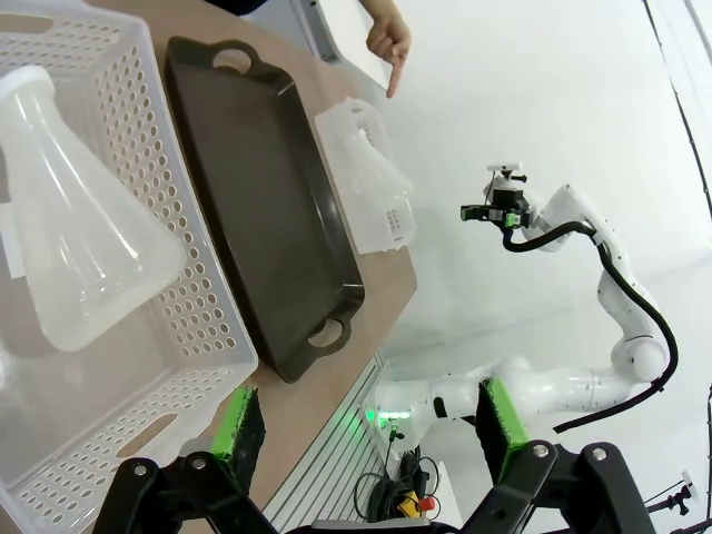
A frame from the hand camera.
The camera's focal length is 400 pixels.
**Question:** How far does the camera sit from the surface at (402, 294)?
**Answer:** around 94.3 centimeters

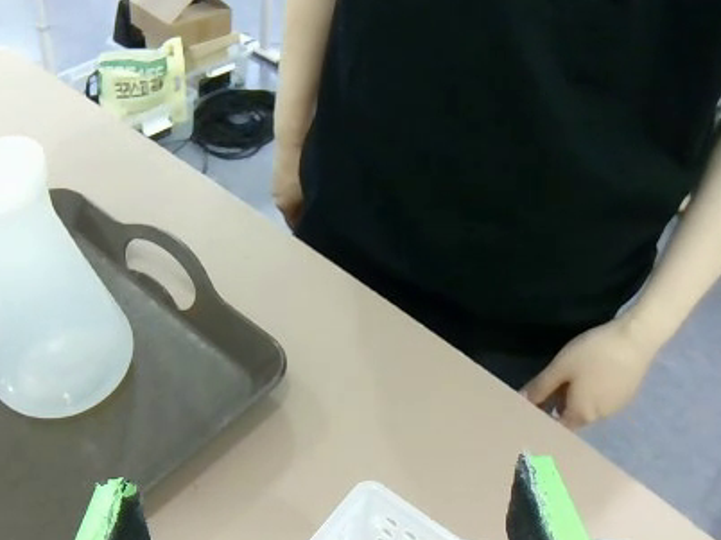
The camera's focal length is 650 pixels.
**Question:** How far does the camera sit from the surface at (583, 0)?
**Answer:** around 35.6 centimeters

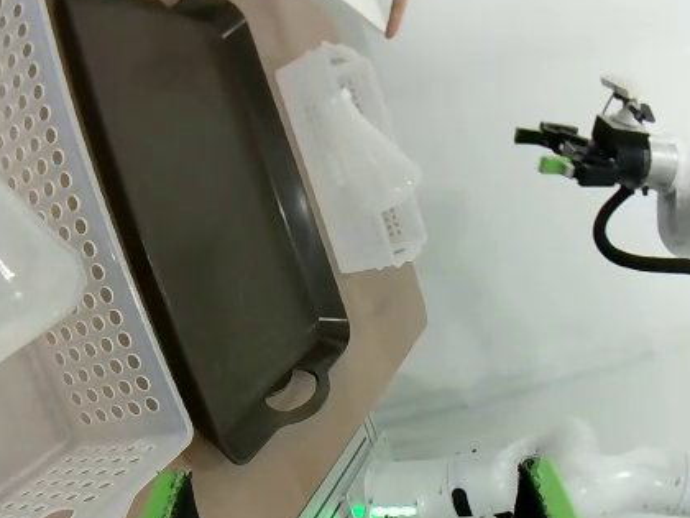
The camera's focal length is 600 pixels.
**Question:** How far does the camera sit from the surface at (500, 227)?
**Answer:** around 174.4 centimeters

